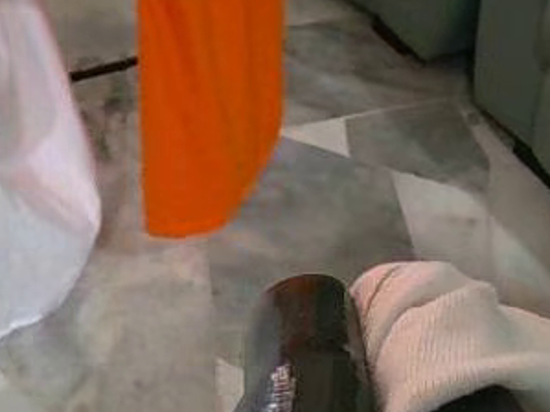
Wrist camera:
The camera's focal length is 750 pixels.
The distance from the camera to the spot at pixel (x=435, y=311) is 3.1 in.
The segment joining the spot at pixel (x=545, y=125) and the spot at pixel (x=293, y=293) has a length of 44.1 in.
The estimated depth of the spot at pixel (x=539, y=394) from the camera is 2.8 in.
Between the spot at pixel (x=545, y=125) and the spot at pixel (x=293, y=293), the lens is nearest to the spot at pixel (x=293, y=293).
